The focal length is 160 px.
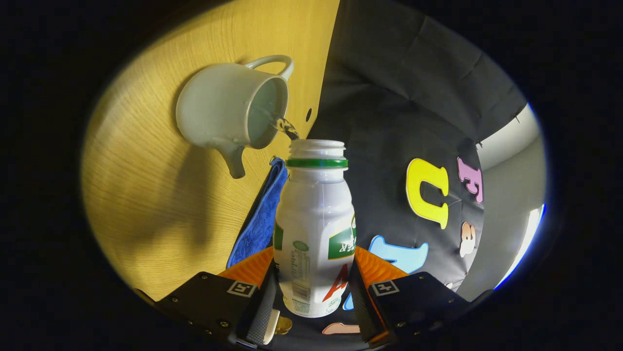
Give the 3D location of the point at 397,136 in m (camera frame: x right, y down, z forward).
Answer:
(0.375, -0.213, 0.597)

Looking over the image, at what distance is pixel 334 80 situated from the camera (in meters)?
0.58

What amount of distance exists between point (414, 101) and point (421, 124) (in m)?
0.14

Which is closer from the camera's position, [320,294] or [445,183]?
[320,294]

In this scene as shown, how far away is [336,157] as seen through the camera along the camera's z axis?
8.7 centimetres

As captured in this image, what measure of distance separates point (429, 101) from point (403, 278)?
0.92 metres

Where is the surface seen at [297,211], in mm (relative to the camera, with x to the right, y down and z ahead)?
(-8, 20, 84)

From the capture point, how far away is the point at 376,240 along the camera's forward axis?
0.43 metres

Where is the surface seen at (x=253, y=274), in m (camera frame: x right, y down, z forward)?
(-0.040, 0.073, 0.082)

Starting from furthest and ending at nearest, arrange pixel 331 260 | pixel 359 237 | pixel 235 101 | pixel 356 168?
pixel 356 168
pixel 359 237
pixel 331 260
pixel 235 101

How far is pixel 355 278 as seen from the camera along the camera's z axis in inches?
3.36

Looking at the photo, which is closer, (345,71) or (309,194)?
(309,194)

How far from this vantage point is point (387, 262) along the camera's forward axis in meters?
0.09

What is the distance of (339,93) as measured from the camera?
588 millimetres

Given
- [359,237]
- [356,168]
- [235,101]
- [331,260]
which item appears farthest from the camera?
[356,168]

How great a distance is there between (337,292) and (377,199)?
1.472 feet

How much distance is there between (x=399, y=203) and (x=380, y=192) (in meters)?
0.09

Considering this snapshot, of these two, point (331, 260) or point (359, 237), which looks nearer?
point (331, 260)

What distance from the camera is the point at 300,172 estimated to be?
0.283 feet

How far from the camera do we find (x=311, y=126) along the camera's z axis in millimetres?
603

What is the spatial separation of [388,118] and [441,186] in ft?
1.42

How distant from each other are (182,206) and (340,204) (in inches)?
6.56

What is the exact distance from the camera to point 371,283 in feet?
0.21
